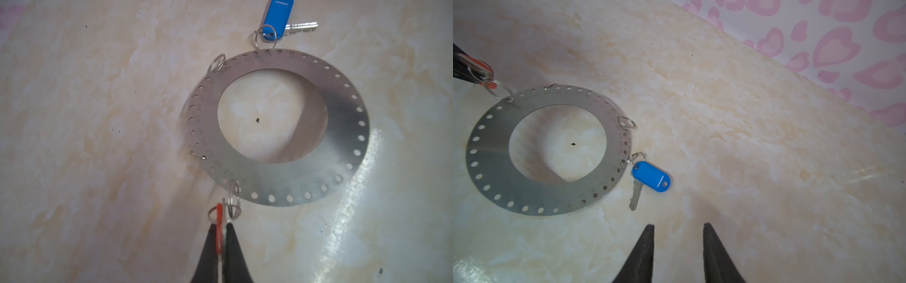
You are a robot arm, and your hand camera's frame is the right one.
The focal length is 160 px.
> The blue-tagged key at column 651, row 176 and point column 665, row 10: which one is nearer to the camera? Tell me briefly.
Should be the blue-tagged key at column 651, row 176.
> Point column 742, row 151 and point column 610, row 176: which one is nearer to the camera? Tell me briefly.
Should be point column 610, row 176.
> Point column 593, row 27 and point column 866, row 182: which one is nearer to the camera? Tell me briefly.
Should be point column 866, row 182.
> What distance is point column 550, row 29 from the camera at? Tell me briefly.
Somewhere near 28 cm.
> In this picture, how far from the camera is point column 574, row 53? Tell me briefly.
Approximately 27 cm.
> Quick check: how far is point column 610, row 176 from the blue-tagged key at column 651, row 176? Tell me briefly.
roughly 5 cm
